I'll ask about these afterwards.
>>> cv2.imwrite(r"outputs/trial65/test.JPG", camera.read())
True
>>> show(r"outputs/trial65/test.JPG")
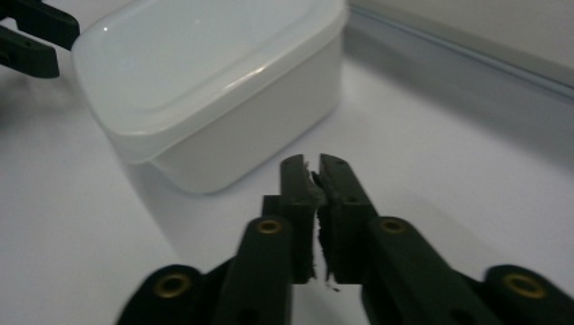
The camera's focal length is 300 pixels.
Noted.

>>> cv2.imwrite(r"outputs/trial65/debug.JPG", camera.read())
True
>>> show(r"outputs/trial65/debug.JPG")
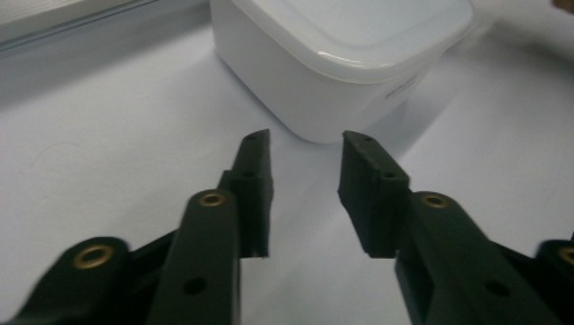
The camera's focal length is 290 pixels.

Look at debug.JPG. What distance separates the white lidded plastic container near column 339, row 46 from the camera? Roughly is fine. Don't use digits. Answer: Twelve centimetres.
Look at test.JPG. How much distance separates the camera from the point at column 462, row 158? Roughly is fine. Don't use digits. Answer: Fifteen centimetres.
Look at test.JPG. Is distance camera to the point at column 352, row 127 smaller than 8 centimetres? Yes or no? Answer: No.
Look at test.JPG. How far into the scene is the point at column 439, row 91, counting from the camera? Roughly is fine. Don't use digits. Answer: Seventeen centimetres.
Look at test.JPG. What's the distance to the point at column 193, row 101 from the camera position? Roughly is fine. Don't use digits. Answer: Eleven centimetres.
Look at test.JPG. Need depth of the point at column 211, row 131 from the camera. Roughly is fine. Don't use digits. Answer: Thirteen centimetres.
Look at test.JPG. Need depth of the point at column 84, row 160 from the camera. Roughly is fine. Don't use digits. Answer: Twenty centimetres.
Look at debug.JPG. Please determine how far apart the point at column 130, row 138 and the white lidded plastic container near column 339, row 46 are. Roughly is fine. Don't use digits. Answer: Eleven centimetres.
